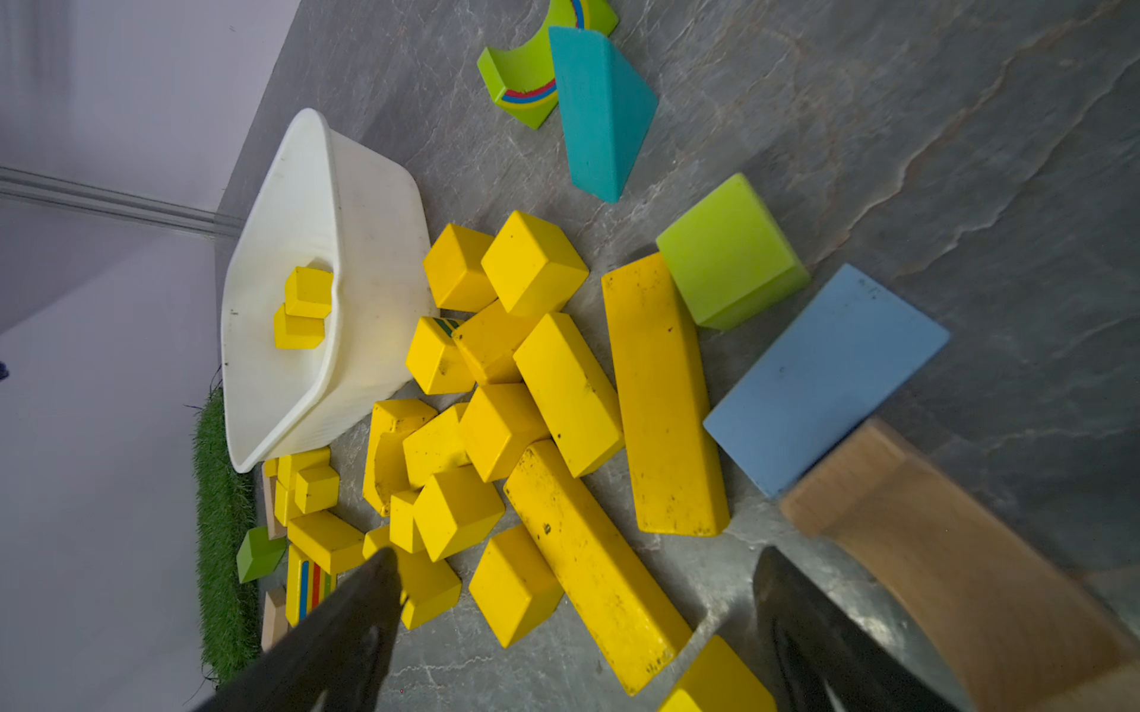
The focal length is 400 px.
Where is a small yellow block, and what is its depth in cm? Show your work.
Position in the image: (576, 396)
Edges: (536, 326), (608, 459)
Size in pixels = √((608 - 536)² + (459 - 326)²) = 151 px
Physical size ≈ 6.2 cm
Depth = focal length · physical size / size in pixels = 400 · 6.2 / 151 = 16.4 cm
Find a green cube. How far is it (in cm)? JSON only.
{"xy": [726, 250], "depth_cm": 11.3}
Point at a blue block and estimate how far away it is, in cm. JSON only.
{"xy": [861, 339], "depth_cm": 10.5}
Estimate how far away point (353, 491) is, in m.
0.33
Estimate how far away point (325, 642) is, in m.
0.07
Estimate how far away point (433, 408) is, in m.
0.26
